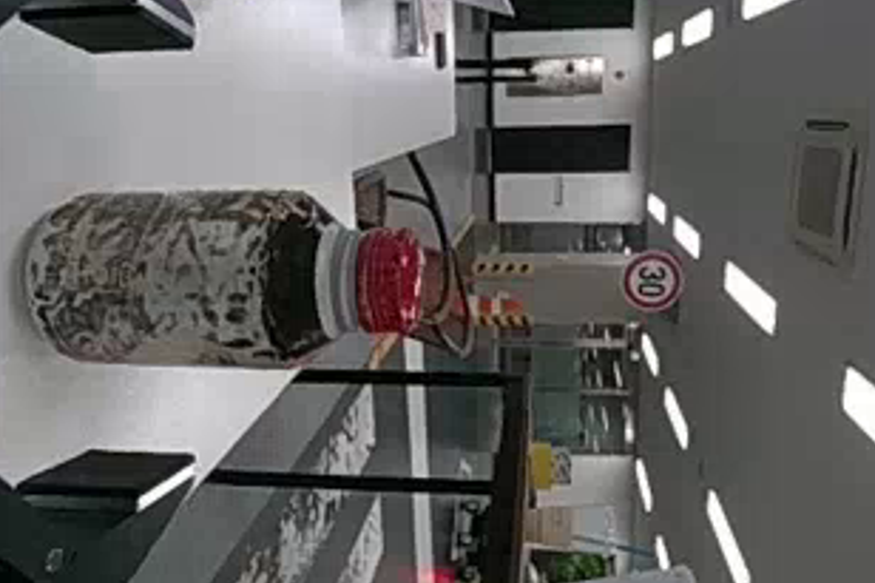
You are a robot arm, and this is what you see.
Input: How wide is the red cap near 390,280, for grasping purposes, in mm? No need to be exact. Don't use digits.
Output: Twenty-three millimetres.
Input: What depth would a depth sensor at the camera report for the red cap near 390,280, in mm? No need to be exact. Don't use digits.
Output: Two hundred sixteen millimetres.
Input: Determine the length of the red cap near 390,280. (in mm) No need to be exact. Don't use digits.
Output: Thirty-seven millimetres.
